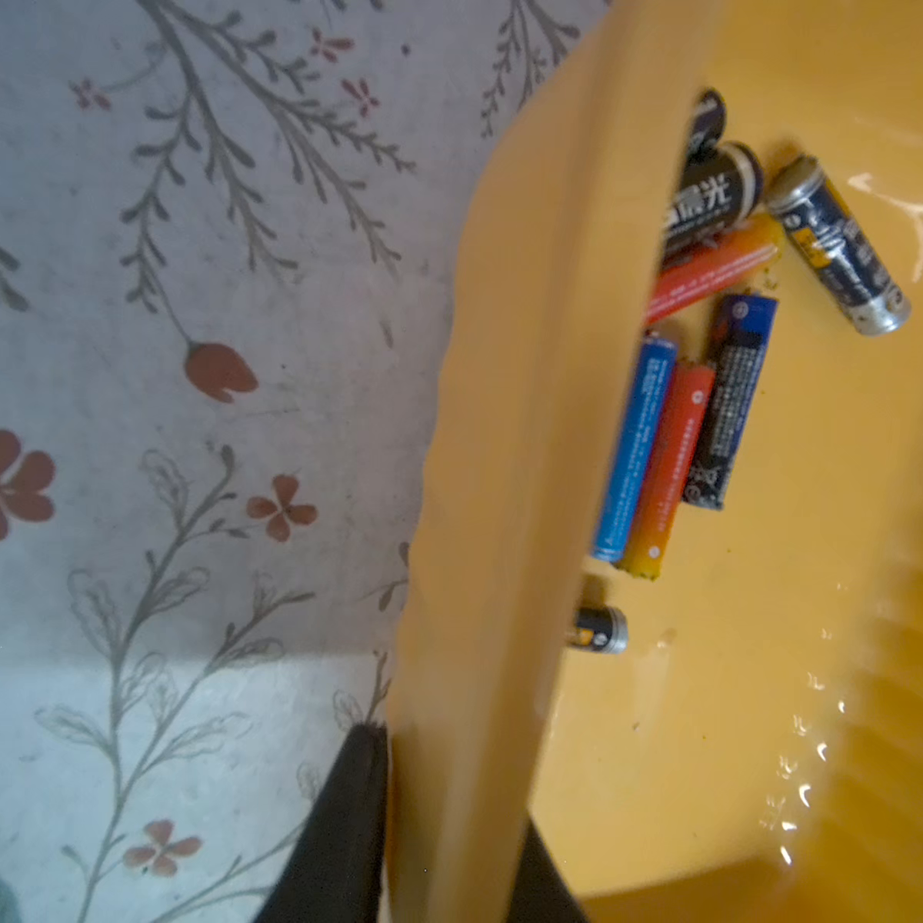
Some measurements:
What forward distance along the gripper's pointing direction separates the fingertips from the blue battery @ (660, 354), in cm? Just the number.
4.0
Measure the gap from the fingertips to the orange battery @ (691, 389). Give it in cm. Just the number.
8.4
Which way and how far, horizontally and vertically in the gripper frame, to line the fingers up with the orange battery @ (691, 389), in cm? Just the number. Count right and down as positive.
[5.3, -5.1]
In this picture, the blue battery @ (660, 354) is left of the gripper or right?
right
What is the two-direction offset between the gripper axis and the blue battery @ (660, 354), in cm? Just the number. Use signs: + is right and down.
[4.6, -5.8]
